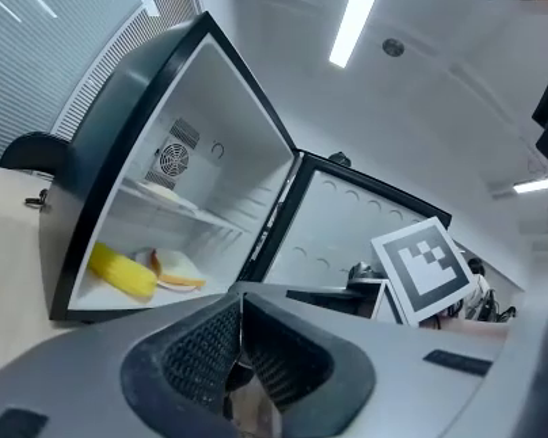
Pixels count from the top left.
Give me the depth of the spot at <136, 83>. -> 7.4 in.
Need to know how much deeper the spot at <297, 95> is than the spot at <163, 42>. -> 101.7 in.
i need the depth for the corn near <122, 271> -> 10.5 in.
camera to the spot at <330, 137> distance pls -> 112.0 in.
